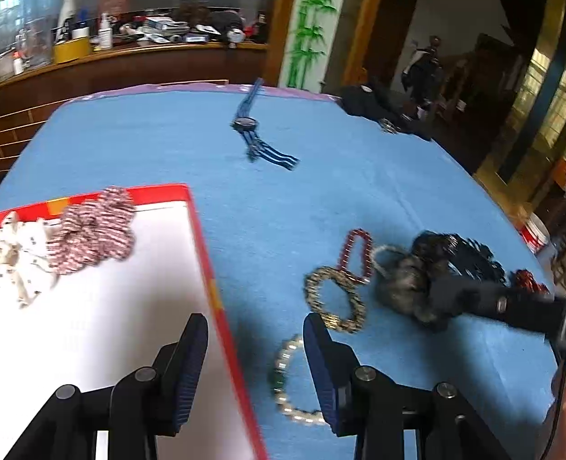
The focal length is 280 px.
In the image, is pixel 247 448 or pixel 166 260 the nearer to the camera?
pixel 247 448

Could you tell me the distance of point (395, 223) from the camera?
1.107 ft

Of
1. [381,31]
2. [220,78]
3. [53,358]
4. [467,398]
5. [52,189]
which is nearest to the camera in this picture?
[53,358]

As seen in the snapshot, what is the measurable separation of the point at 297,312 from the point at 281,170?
202 millimetres

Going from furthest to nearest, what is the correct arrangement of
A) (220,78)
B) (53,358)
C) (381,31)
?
(381,31), (220,78), (53,358)

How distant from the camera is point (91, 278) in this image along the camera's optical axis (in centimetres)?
18.7

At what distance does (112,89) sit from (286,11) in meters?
0.511

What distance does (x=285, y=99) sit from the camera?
1.858ft

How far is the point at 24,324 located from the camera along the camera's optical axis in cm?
13.9

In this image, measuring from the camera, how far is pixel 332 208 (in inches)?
12.93

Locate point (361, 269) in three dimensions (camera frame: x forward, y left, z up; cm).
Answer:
(27.2, -8.0, -3.9)

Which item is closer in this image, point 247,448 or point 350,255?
point 247,448

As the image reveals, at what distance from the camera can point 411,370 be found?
0.203 meters

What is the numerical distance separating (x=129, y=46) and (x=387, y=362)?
82.8cm

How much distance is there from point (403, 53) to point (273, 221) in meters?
4.980

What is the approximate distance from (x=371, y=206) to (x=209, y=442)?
0.315 m

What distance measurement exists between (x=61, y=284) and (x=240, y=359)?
0.162 meters

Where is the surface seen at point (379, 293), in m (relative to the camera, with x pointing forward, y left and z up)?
(0.254, -0.094, -0.060)

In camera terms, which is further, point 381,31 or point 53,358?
point 381,31

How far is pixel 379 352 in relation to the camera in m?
0.211

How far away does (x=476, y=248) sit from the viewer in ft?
0.956

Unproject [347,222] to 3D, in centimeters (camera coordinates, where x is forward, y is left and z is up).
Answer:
(31.7, -7.4, 0.9)

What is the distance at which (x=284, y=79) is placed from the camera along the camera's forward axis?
0.879 metres
